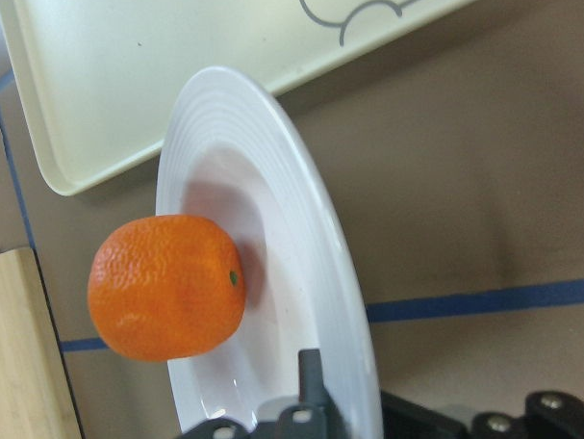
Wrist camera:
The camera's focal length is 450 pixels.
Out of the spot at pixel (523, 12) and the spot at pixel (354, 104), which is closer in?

The spot at pixel (523, 12).

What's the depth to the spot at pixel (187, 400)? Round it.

Around 23 cm.

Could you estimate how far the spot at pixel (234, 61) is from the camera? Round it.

Around 25 cm.

